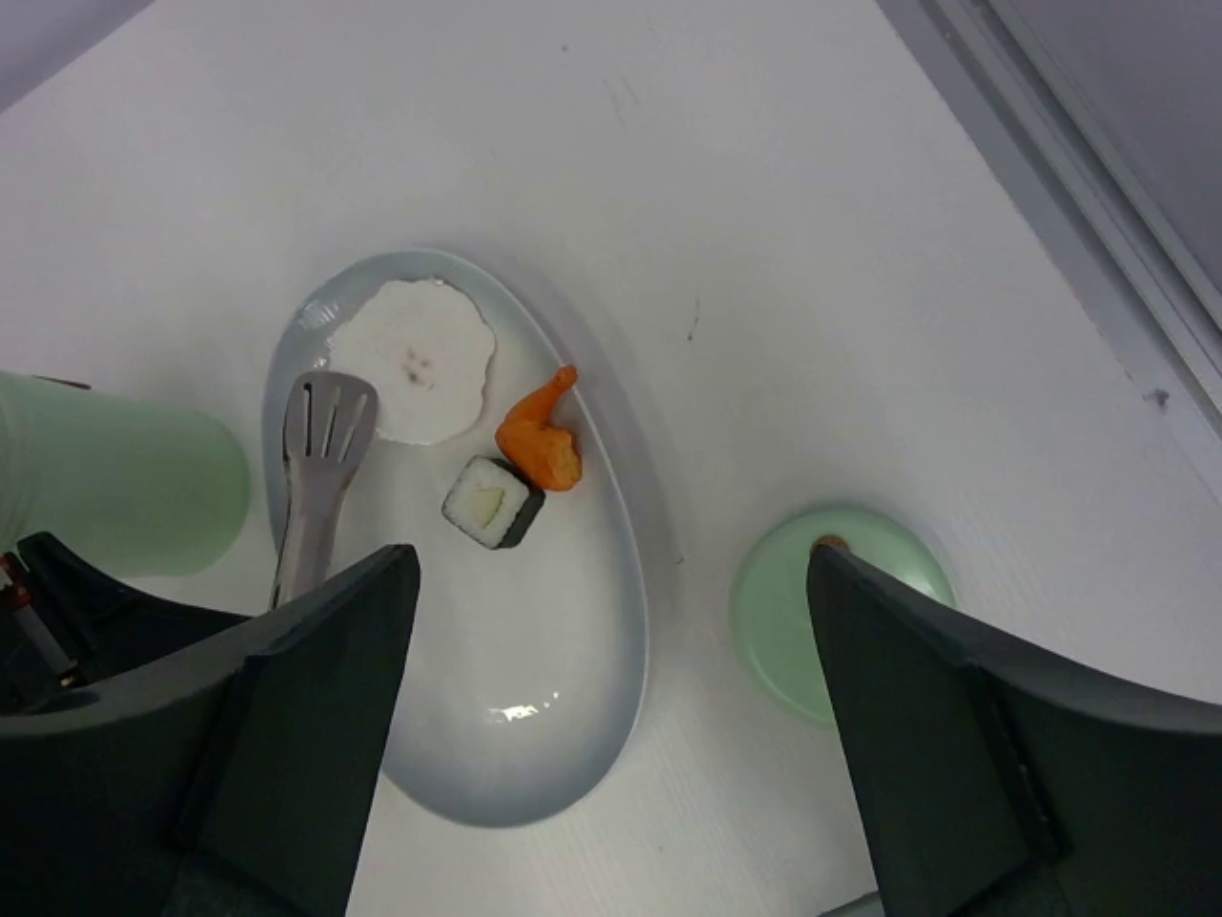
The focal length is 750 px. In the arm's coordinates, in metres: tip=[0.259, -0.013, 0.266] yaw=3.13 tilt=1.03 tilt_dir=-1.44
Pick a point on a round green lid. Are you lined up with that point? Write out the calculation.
Round green lid: pixel (770, 616)
Going straight down, the gripper lands at: (731, 569)
Error right in the picture ≈ 0.020 m
Error up in the picture ≈ -0.023 m
Picture right, in the arm's axes = (cos(yaw), sin(yaw)) = (cos(3.13), sin(3.13)) = (-1.000, 0.012)
Picture up, in the arm's axes = (-sin(yaw), cos(yaw)) = (-0.012, -1.000)
Move = error right × picture right + error up × picture up = 0.020 × (-1.000, 0.012) + (-0.023) × (-0.012, -1.000) = (-0.020, 0.023) m
Target = tip + move = (0.259, -0.013) + (-0.020, 0.023) = (0.239, 0.010) m
Distance to move = √((-0.020)² + 0.023²) = 0.030 m
Lined up (within 0.02 m)? 0.030 ≥ 0.02, so no
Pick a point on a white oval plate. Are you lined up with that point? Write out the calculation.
White oval plate: pixel (524, 679)
Going straight down, the gripper lands at: (731, 569)
Error right in the picture ≈ -0.112 m
Error up in the picture ≈ -0.057 m
Picture right, in the arm's axes = (cos(yaw), sin(yaw)) = (cos(3.13), sin(3.13)) = (-1.000, 0.012)
Picture up, in the arm's axes = (-sin(yaw), cos(yaw)) = (-0.012, -1.000)
Move = error right × picture right + error up × picture up = -0.112 × (-1.000, 0.012) + (-0.057) × (-0.012, -1.000) = (0.113, 0.056) m
Target = tip + move = (0.259, -0.013) + (0.113, 0.056) = (0.372, 0.043) m
Distance to move = √(0.113² + 0.056²) = 0.126 m
Lined up (within 0.02 m)? 0.126 ≥ 0.02, so no
